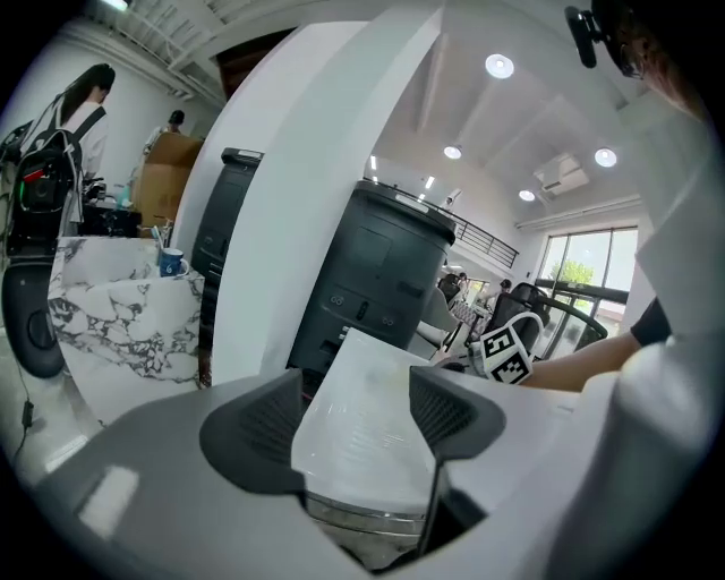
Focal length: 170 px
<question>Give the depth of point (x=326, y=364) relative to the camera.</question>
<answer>It's about 755 mm away.</answer>
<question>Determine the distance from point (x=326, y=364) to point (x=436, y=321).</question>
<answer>Just about 825 mm.</answer>
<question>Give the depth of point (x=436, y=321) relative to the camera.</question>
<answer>1158 mm, roughly.</answer>
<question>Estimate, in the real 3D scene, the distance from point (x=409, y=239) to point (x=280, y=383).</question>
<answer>Roughly 678 mm in a straight line.</answer>
